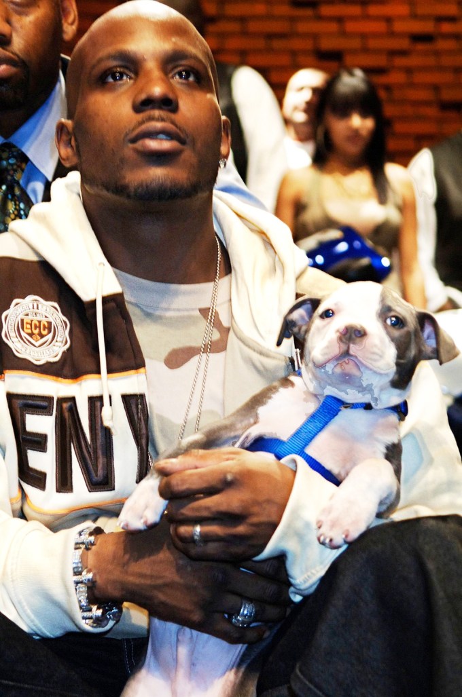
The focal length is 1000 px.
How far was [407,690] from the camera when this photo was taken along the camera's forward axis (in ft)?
4.63

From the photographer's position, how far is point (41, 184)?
2.70 m

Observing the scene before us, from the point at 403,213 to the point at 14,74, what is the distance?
1.96 m

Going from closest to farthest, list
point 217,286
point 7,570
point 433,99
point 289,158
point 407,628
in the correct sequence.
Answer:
1. point 407,628
2. point 7,570
3. point 217,286
4. point 289,158
5. point 433,99

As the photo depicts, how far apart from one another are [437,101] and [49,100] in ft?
14.6

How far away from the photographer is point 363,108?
4180 mm

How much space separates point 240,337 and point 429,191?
2.56 meters

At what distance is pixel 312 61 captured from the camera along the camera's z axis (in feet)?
21.0

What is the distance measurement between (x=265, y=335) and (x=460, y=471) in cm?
47

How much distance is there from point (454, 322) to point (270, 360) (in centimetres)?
67

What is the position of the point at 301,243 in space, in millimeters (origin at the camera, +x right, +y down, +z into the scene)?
(202, -303, 2867)

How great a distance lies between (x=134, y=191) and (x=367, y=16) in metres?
4.85

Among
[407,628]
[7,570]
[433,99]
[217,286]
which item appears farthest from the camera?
[433,99]

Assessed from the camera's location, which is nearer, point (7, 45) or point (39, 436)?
point (39, 436)

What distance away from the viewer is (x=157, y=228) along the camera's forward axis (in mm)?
2146

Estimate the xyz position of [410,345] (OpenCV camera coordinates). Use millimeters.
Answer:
(315, -5, 1749)

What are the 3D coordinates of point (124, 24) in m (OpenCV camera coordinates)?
(-0.23, -0.69, 2.11)

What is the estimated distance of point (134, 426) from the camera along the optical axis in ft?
6.38

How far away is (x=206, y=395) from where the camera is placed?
2.05 m

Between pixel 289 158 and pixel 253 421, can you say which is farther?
pixel 289 158

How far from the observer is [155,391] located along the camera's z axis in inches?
80.7

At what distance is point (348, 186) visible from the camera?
4.04 m

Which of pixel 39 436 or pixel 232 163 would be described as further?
pixel 232 163
